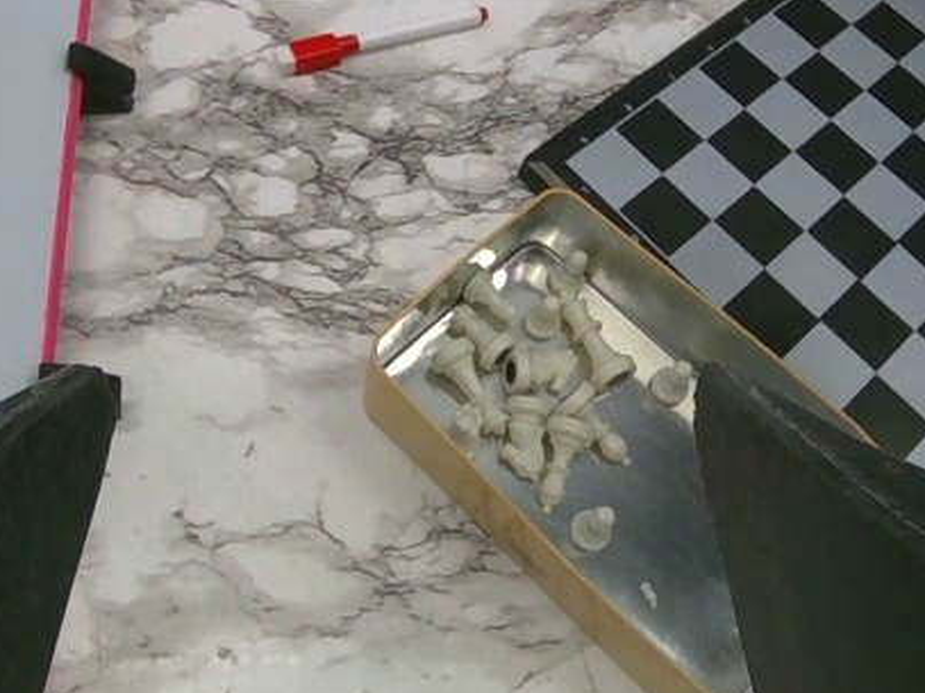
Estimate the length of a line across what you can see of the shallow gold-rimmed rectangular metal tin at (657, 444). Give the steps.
True size ~ 12.8 cm
Edge pixels: (530, 573), (757, 344)
Apparent size = sqrt((757 - 530)**2 + (573 - 344)**2) = 322 px
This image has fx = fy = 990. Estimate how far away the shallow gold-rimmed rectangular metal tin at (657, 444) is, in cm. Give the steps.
Distance = focal length * true size / apparent size = 990 * 12.8 / 322 = 39.4 cm
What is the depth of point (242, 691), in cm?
34.4
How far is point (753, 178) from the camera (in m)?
0.463
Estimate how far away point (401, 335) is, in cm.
39.3
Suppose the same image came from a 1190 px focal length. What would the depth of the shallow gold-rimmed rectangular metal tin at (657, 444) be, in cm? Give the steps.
Distance = focal length * true size / apparent size = 1190 * 12.8 / 322 = 47.3 cm
